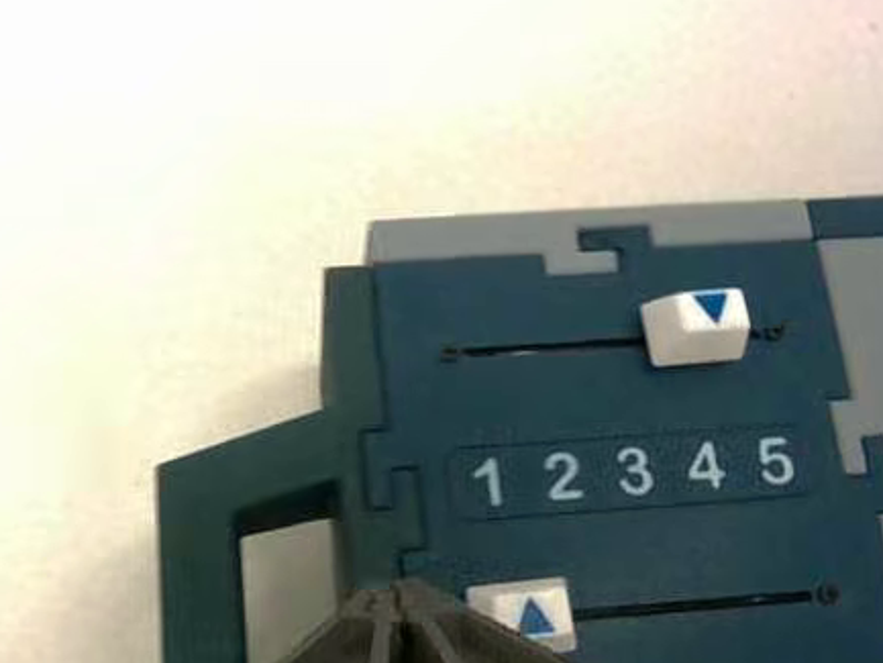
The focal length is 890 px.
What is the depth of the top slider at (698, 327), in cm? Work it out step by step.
Actual size ≈ 1.9 cm
Edges: (645, 334), (748, 322)
Size in the image = sqrt((748 - 645)^2 + (334 - 322)^2) = 104 px
Depth = focal length * actual size / size in the image = 890 * 1.9 / 104 = 16.3 cm
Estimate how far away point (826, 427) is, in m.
0.18
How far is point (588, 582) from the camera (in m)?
0.17
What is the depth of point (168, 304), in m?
0.28
